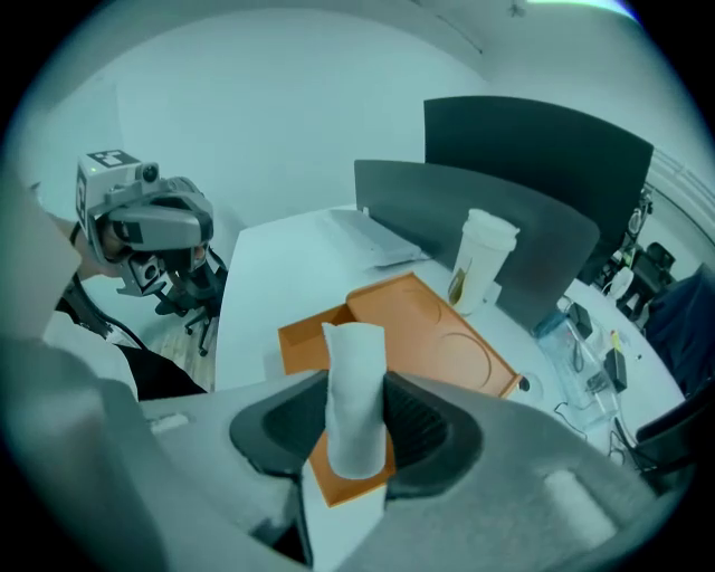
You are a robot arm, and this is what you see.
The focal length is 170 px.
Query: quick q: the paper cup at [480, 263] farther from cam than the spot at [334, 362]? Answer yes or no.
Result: Yes
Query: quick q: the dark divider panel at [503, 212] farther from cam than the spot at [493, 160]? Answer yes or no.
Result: No
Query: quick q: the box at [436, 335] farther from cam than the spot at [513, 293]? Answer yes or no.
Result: No
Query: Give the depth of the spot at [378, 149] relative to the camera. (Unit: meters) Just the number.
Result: 1.410
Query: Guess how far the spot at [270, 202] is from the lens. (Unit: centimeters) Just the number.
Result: 129.0
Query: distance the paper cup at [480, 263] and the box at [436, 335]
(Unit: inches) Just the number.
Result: 5.4
